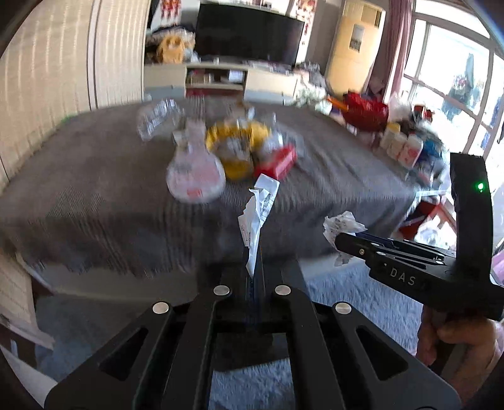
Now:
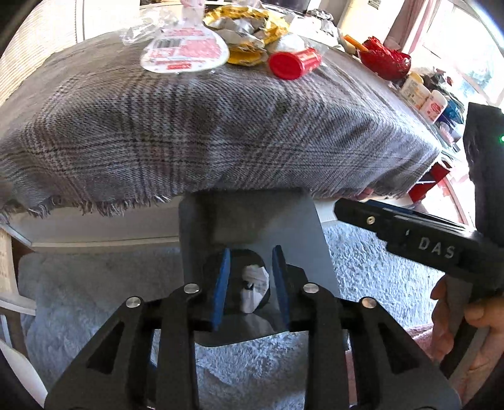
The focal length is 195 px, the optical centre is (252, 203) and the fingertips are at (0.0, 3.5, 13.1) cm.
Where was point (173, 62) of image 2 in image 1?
[189, 187]
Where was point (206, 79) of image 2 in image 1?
[212, 197]
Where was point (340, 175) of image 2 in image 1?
[319, 242]
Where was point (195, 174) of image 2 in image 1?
[208, 253]
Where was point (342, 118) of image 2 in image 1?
[308, 209]
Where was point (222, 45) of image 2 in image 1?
[220, 167]
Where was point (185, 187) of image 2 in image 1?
[201, 261]
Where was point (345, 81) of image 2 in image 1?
[318, 166]
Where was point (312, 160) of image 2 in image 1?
[292, 237]
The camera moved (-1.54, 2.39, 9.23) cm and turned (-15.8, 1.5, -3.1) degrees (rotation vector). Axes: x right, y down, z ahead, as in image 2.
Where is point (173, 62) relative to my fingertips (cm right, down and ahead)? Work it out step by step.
Match in image 1: (189, 187)
Lens distortion: too large to triangulate
Depth ≈ 10.2 cm
Right of the camera ≈ -5.6 cm
Down from the camera ≈ -10.0 cm
From the fingertips = (right, down, depth) - fingertips = (-5.6, -10.0, 10.2) - (0.0, 3.5, 13.1) = (-5.6, -13.5, -2.9) cm
Between the fingers? no
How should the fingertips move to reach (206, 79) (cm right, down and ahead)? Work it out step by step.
Match in image 1: (212, 197)
Lens distortion: too large to triangulate
Depth ≈ 12.2 cm
Right of the camera ≈ -3.5 cm
Down from the camera ≈ -9.3 cm
From the fingertips = (right, down, depth) - fingertips = (-3.5, -9.3, 12.2) - (0.0, 3.5, 13.1) = (-3.5, -12.8, -0.9) cm
Between the fingers? no
